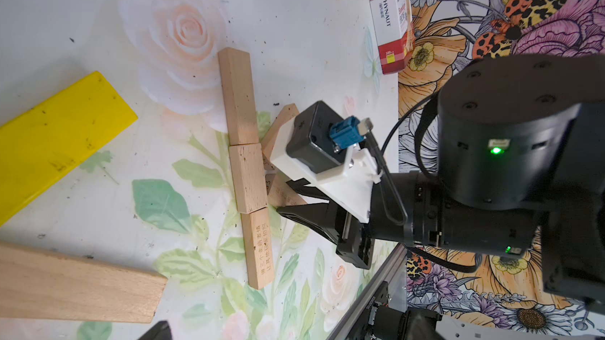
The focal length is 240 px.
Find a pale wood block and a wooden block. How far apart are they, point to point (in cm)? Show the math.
Pale wood block: at (283, 197), depth ≈ 27.5 cm
Wooden block: at (16, 281), depth ≈ 11.5 cm
Offset across the image ≈ 12.6 cm
Depth offset = 27.5 − 11.5 = 16.0 cm
Straight-line distance = √(offset across the image² + depth offset²) = √(12.6² + 16.0²) = 20.4 cm
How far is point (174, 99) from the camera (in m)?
0.183
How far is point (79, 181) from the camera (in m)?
0.143
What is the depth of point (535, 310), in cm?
61.0
